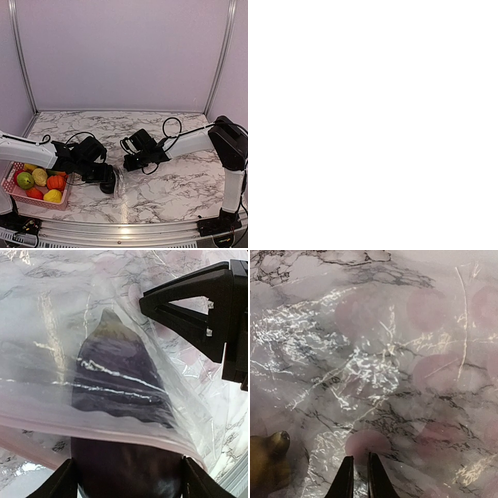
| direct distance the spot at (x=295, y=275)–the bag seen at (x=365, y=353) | 9.8 cm |
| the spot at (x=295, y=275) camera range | 12.7 cm |
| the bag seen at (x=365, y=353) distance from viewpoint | 10.5 cm |
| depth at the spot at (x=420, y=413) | 9.5 cm |
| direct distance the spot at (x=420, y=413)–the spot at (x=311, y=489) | 9.1 cm |
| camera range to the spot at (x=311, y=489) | 10.2 cm |
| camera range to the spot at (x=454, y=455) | 8.7 cm |
